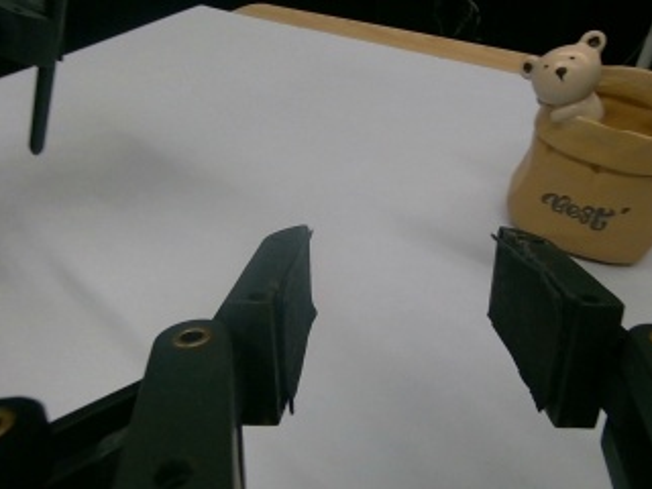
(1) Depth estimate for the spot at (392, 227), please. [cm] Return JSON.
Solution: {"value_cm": 26.4}
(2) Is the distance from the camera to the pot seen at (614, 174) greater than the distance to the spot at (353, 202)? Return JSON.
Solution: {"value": false}
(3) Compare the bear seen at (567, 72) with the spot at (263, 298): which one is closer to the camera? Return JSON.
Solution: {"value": "spot at (263, 298)"}
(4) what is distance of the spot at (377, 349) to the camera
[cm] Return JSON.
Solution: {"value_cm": 20.6}
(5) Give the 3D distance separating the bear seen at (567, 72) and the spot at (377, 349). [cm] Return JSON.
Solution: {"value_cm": 14.6}
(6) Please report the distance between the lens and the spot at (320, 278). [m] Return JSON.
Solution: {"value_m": 0.243}
